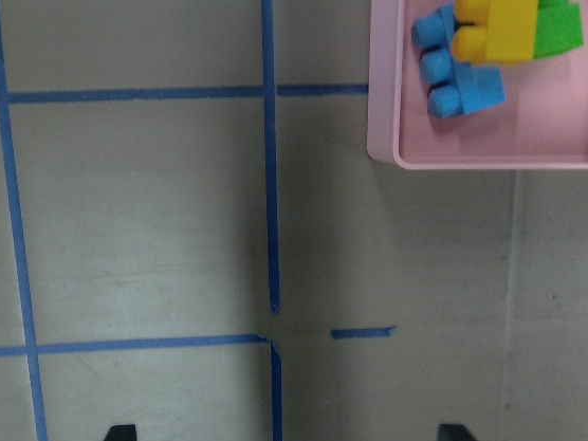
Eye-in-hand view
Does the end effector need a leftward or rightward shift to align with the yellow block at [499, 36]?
Right.
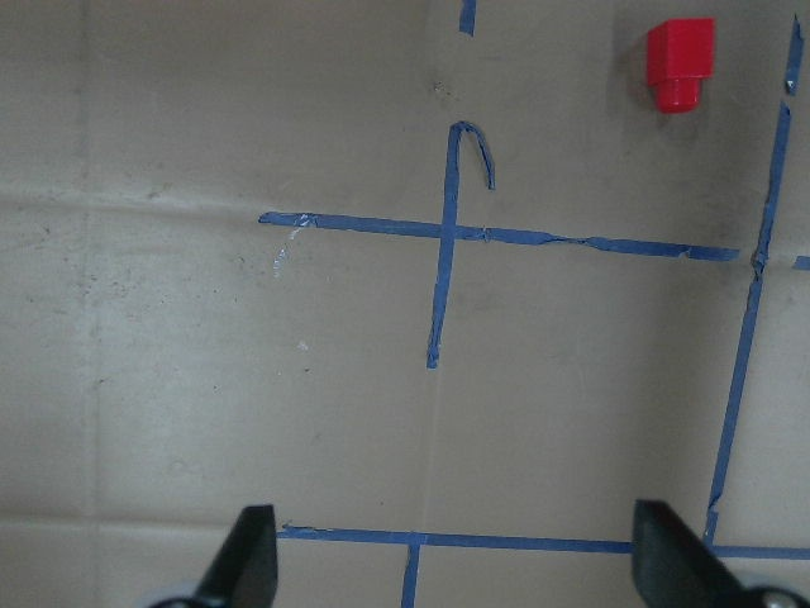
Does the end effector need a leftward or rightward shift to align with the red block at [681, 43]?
Right.
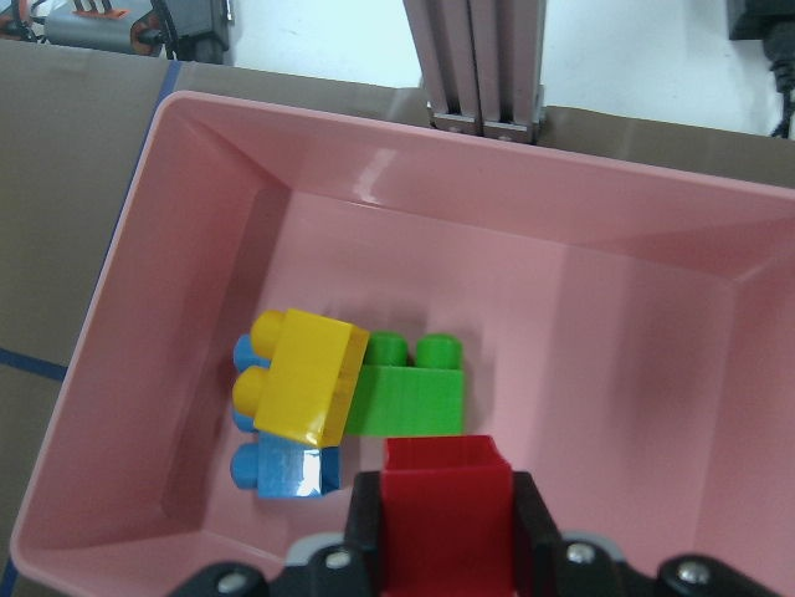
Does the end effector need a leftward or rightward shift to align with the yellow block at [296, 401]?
Left.
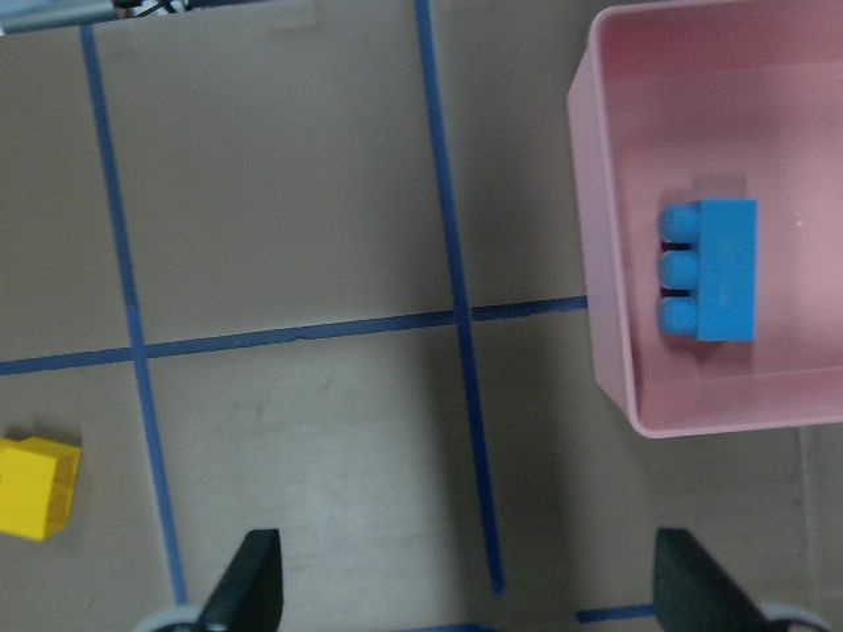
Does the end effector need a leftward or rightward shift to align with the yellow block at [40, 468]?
Left.
